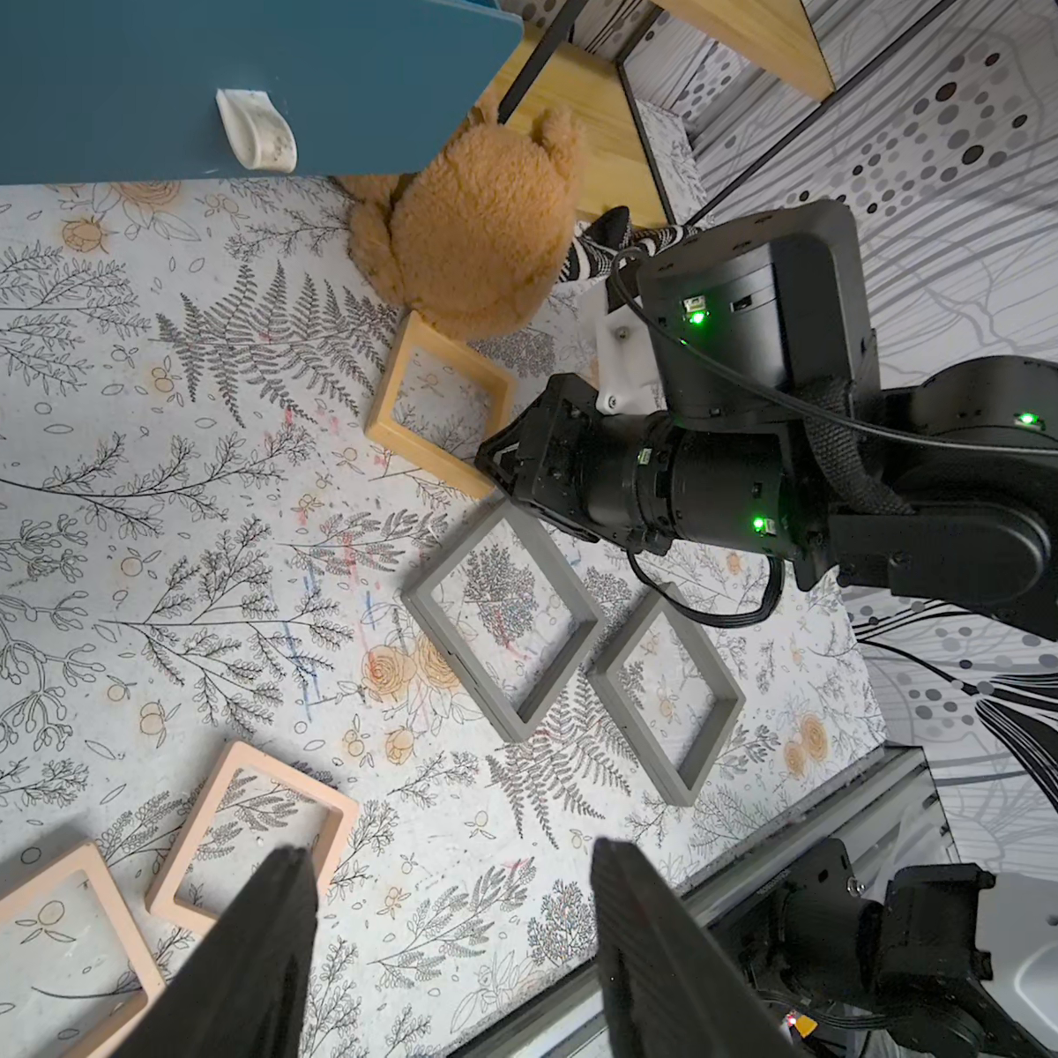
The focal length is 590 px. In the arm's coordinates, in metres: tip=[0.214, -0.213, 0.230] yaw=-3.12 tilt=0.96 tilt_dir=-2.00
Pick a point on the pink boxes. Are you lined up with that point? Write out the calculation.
Pink boxes: at (244, 760)
Spot straight below the gripper: (196, 805)
Error right in the picture ~ 0.017 m
Error up in the picture ~ 0.018 m
Picture right, in the arm's axes = (cos(yaw), sin(yaw)) = (cos(-3.12), sin(-3.12)) = (-1.000, -0.022)
Picture up, in the arm's axes = (-sin(yaw), cos(yaw)) = (0.022, -1.000)
Move = error right * picture right + error up * picture up = 0.017 * (-1.000, -0.022) + 0.018 * (0.022, -1.000) = (-0.017, -0.018) m
Goal = tip + move = (0.214, -0.213) + (-0.017, -0.018) = (0.197, -0.231) m
Length of the move = sqrt((-0.017)**2 + (-0.018)**2) = 0.025 m
Lined up (within 0.02 m)? 0.025 >= 0.02, so no
